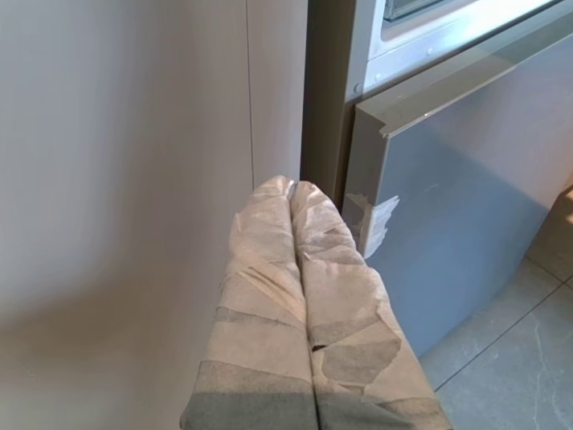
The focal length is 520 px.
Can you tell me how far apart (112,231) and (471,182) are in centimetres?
50.0

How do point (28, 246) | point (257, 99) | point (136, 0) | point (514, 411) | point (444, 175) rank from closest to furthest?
point (136, 0), point (28, 246), point (257, 99), point (444, 175), point (514, 411)

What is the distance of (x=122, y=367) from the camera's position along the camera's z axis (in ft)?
2.02

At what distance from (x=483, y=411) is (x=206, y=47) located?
104.6cm

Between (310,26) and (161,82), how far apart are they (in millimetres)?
185

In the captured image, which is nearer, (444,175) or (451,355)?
(444,175)

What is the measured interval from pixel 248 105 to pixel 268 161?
8.6 cm

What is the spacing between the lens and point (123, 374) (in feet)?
2.05

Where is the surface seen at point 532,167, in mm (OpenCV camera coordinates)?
(395, -77, 889)

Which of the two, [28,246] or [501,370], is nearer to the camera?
[28,246]

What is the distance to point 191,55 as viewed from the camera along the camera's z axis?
0.42 m

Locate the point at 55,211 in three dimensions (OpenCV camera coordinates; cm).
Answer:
(-19.0, -0.3, 41.5)

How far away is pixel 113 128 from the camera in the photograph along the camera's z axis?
407 mm

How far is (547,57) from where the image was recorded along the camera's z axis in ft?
2.18

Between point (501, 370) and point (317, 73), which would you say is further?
point (501, 370)

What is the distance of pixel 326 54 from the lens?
536mm

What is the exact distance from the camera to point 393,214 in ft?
2.11

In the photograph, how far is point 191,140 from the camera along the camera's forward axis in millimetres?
472

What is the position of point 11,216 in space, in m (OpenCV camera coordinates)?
(-0.214, 0.001, 0.391)

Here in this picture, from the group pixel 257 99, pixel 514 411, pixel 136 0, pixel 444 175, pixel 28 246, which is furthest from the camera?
pixel 514 411

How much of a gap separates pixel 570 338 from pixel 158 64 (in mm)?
1241

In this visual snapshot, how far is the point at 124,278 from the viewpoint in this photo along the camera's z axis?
0.52 m

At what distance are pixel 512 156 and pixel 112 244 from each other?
0.59 meters
